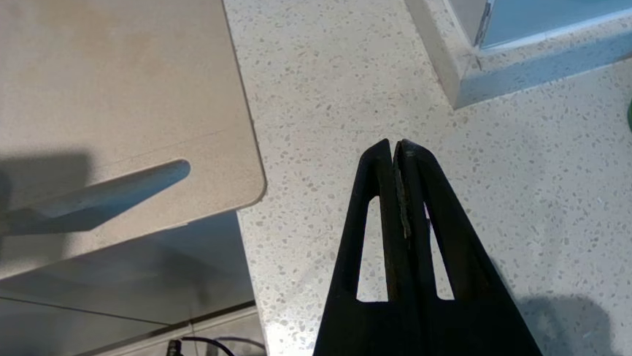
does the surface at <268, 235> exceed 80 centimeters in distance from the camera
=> No.
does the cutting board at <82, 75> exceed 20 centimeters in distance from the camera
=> Yes.
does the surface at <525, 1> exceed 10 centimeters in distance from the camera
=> Yes.
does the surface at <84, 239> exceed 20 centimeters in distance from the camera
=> Yes.
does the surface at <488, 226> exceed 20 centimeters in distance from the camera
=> Yes.
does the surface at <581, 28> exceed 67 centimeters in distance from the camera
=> No.
